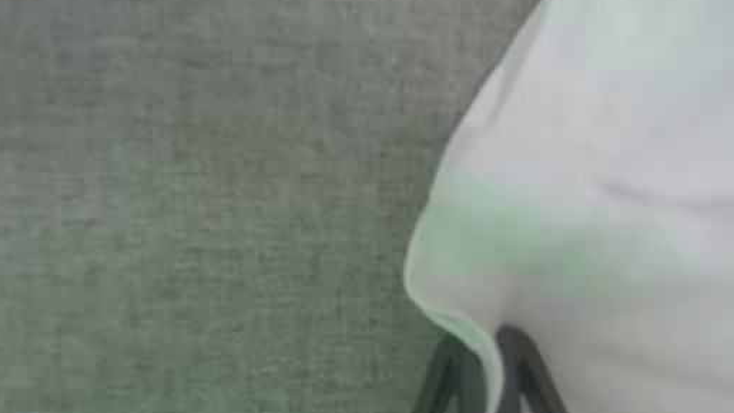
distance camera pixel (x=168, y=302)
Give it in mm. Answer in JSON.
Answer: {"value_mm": 101}
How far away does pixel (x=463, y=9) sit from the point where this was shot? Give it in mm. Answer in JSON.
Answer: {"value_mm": 103}
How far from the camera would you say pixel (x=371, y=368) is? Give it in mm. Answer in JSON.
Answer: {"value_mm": 101}
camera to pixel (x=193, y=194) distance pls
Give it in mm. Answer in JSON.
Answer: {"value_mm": 101}
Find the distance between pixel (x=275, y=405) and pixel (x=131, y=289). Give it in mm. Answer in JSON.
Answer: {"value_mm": 25}
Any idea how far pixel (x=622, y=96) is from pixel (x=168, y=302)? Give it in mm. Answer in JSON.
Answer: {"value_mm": 69}
